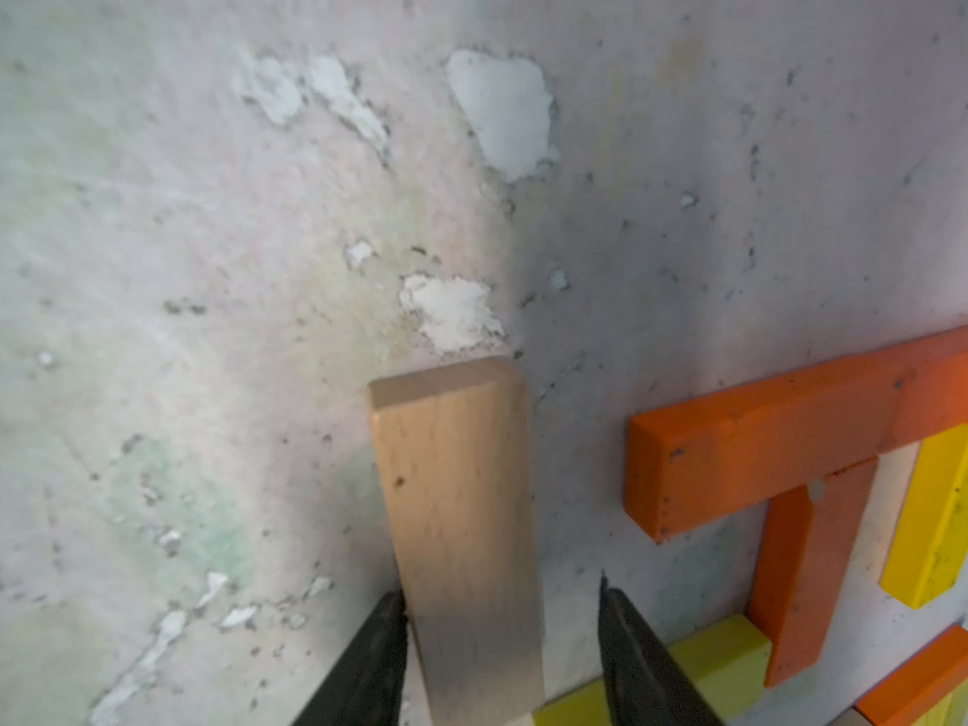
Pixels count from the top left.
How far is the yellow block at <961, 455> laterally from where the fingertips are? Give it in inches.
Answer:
7.1 inches right
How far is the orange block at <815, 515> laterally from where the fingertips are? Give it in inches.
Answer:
4.1 inches right
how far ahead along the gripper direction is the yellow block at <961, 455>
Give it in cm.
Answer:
6.8 centimetres
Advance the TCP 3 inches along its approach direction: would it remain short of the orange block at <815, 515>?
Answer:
No
